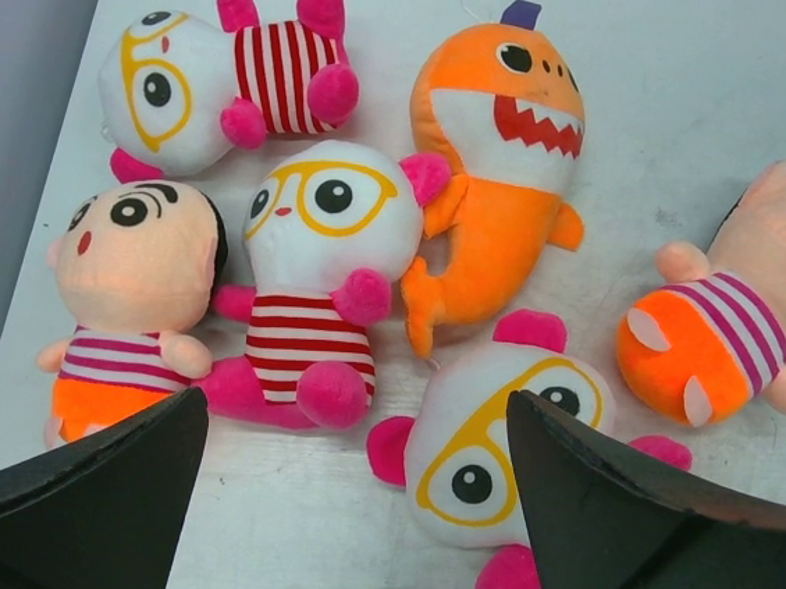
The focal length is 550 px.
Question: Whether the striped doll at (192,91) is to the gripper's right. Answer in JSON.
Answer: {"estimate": false}

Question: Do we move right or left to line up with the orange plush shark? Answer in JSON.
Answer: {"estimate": "right"}

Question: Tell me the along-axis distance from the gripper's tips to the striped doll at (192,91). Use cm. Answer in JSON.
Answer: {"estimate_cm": 27.4}

